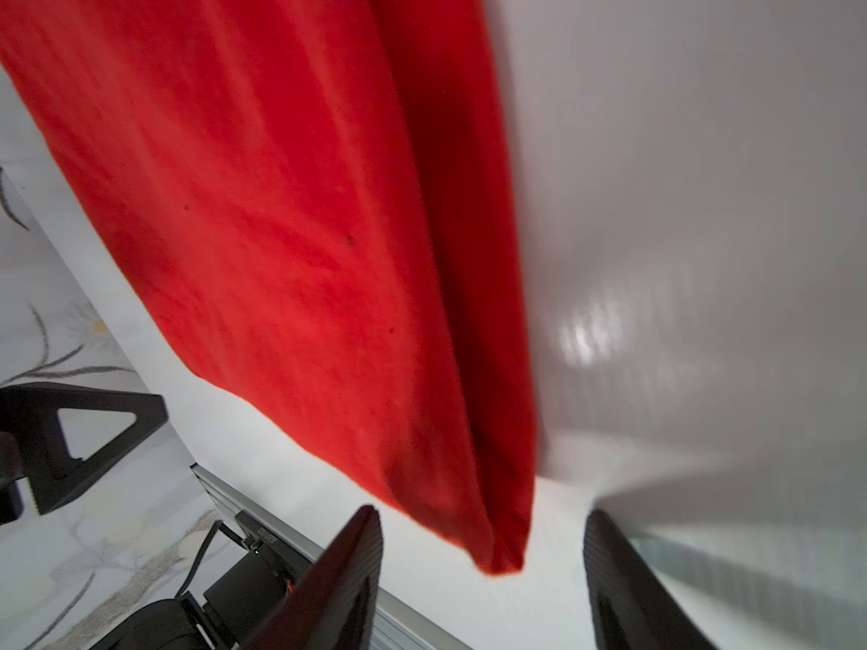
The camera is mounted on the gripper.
[request] In the gripper's own frame, where vertically is the red fabric at pixel (278, 145) compared with the gripper's line of pointing, in m? A rough figure will do. Positive means down.
[reply] -0.08
[request] left or right of the gripper, the red fabric at pixel (278, 145)?
[reply] left
[request] fingertips to the red fabric at pixel (278, 145), forward component along the tool axis only, in m? A rough figure will do.
[reply] 0.02
